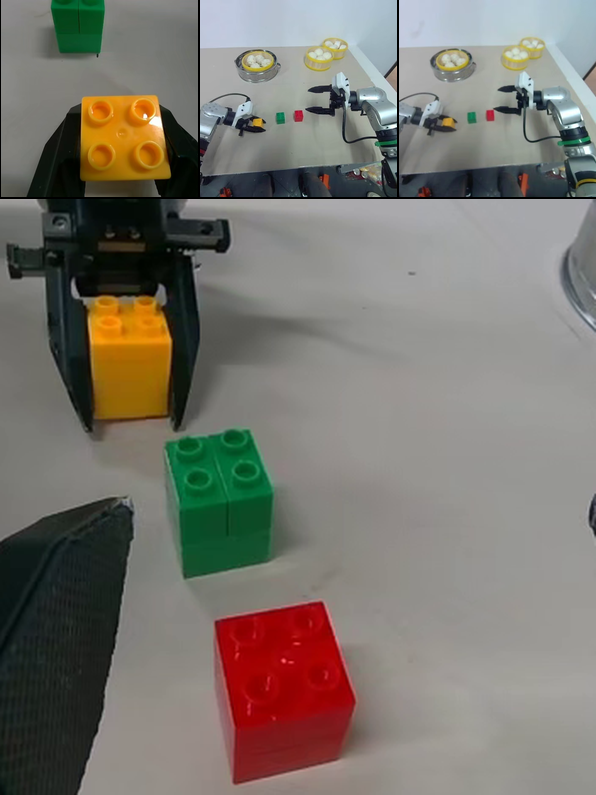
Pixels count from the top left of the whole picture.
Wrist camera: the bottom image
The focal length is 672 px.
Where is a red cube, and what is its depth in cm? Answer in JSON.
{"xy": [283, 687], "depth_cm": 16.5}
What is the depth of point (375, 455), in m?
0.272
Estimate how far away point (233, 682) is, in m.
0.165
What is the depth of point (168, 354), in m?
0.256
